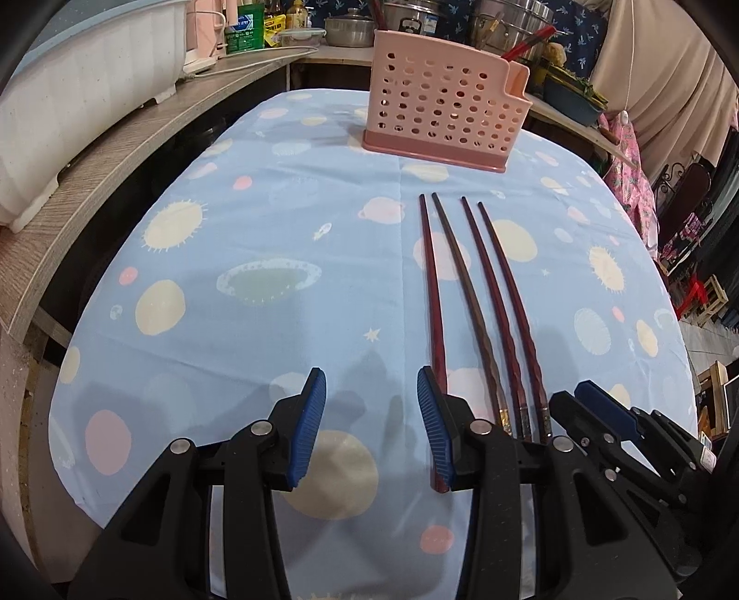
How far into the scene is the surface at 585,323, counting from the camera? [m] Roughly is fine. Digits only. 0.20
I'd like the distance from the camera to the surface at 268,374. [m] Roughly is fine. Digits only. 0.15
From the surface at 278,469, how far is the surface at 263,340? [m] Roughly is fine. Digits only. 0.11
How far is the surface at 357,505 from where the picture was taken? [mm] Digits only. 120
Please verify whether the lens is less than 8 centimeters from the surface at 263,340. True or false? False.
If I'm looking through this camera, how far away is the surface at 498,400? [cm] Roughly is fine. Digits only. 15
